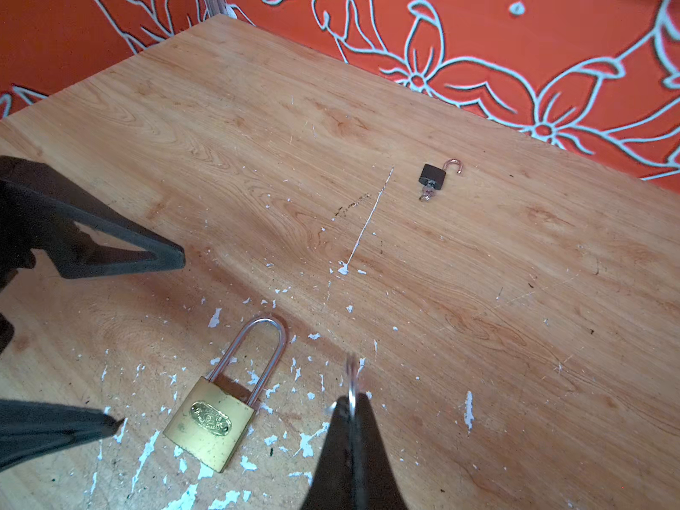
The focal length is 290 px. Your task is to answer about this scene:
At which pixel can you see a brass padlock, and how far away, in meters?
[209,424], 0.238 meters

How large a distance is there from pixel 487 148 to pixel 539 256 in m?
0.18

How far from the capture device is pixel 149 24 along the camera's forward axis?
58.4 centimetres

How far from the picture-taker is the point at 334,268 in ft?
1.07

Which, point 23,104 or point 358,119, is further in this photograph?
point 23,104

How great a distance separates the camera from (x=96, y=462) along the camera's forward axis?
24.0 centimetres

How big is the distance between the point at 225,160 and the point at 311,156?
12.1 centimetres

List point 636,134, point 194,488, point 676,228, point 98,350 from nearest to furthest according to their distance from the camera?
point 194,488 → point 98,350 → point 676,228 → point 636,134

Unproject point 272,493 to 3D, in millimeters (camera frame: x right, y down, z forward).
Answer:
(-52, 172, 229)

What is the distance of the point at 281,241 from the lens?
0.34 metres

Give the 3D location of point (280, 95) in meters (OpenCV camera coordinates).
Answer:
(-0.101, -0.258, 0.491)

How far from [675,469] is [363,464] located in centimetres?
34.6

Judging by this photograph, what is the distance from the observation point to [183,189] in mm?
383

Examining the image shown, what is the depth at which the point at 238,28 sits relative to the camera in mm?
609

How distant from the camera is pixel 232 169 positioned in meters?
0.40

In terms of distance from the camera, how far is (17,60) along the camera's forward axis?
1.531 ft

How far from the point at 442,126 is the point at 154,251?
17.32 inches

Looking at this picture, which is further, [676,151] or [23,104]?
[23,104]
